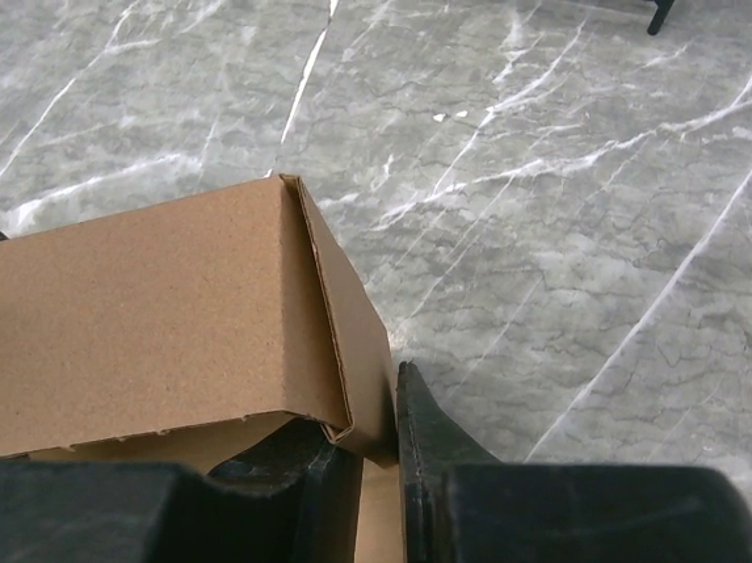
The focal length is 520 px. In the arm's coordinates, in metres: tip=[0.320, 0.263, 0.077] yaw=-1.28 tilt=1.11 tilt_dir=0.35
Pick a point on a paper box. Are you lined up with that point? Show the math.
Paper box: at (187, 324)
Going straight down, the gripper lands at: (381, 376)
Error right in the image: about -0.022 m
Error up in the image: about 0.001 m
Image right, in the arm's axes = (cos(yaw), sin(yaw)) = (cos(-1.28), sin(-1.28)) = (0.287, -0.958)
Image up, in the arm's axes = (-sin(yaw), cos(yaw)) = (0.958, 0.287)
Move = error right * image right + error up * image up = -0.022 * (0.287, -0.958) + 0.001 * (0.958, 0.287) = (-0.005, 0.021) m
Target = tip + move = (0.320, 0.263) + (-0.005, 0.021) = (0.315, 0.284) m
Length of the move = sqrt((-0.005)^2 + 0.021^2) = 0.022 m
Lined up (within 0.02 m)? 0.022 >= 0.02, so no
